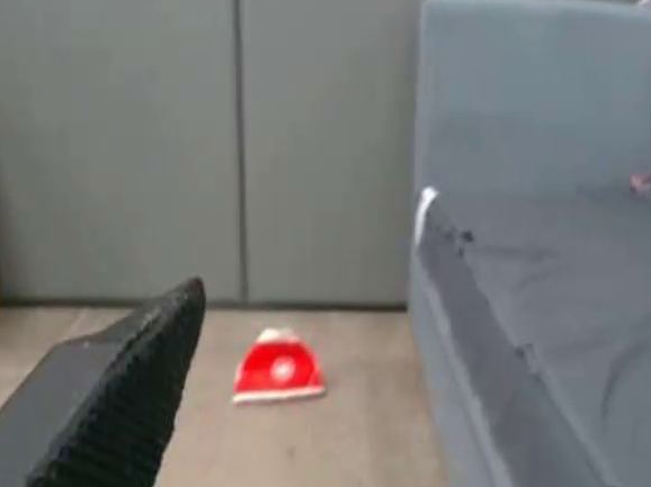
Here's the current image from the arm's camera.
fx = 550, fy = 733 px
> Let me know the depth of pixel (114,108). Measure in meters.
1.293 meters
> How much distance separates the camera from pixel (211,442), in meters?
0.921 meters
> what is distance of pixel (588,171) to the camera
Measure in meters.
1.097 meters
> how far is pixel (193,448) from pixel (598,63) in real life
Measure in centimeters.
95.7 centimeters
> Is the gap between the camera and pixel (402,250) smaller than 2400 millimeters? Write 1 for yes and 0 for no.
1
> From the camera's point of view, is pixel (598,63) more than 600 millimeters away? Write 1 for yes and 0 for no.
1
